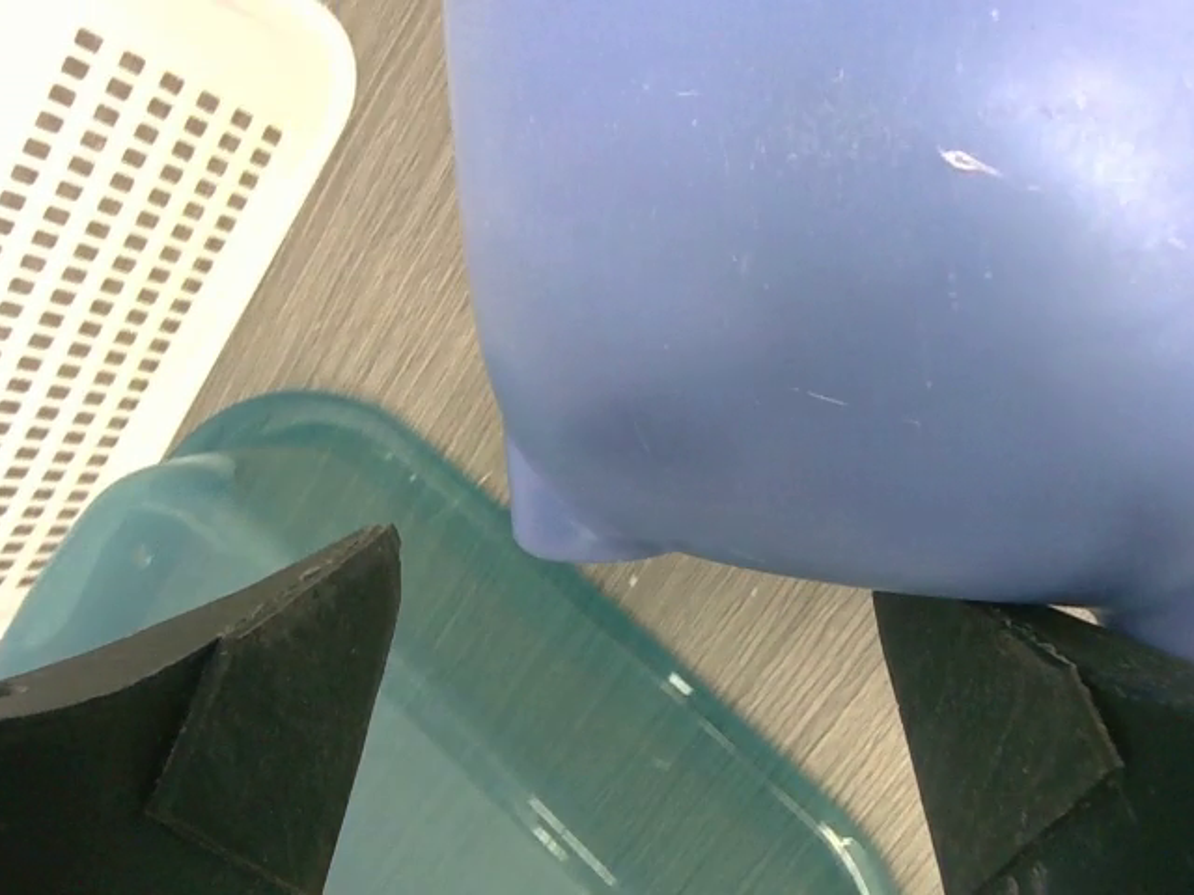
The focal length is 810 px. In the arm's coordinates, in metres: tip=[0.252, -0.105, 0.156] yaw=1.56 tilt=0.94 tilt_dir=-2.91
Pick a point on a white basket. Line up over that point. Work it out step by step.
White basket: at (97, 138)
Where the gripper would land: (635, 548)
Gap right in the picture ≈ -0.224 m
Gap up in the picture ≈ 0.133 m
Picture right, in the arm's axes = (cos(yaw), sin(yaw)) = (cos(1.56), sin(1.56)) = (0.011, 1.000)
Picture up, in the arm's axes = (-sin(yaw), cos(yaw)) = (-1.000, 0.011)
Move = gap right * picture right + gap up * picture up = -0.224 * (0.011, 1.000) + 0.133 * (-1.000, 0.011) = (-0.135, -0.223) m
Goal = tip + move = (0.252, -0.105) + (-0.135, -0.223) = (0.117, -0.328) m
Length of the move = sqrt((-0.135)^2 + (-0.223)^2) = 0.261 m
Lined up to begin with (within 0.02 m)? 0.261 >= 0.02, so no
